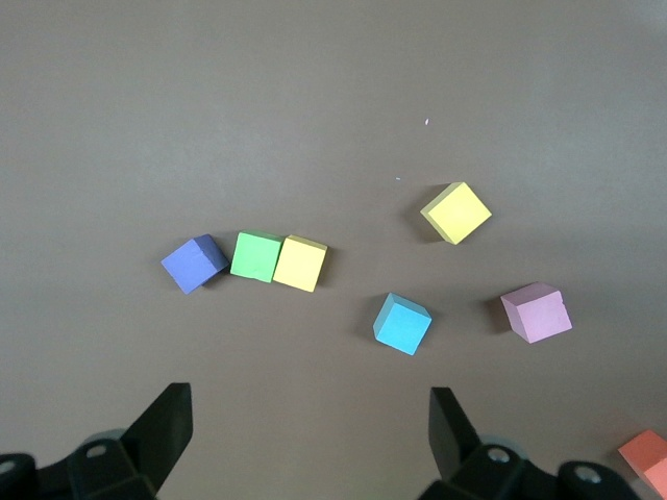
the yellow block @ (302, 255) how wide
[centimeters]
6.0 cm

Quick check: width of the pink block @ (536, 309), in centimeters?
7.6 cm

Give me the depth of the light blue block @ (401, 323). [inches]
22.6 in

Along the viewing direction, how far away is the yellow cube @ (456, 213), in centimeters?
54.8 cm

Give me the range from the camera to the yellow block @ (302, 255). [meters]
0.565 m

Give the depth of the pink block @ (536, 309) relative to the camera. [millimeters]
566 mm

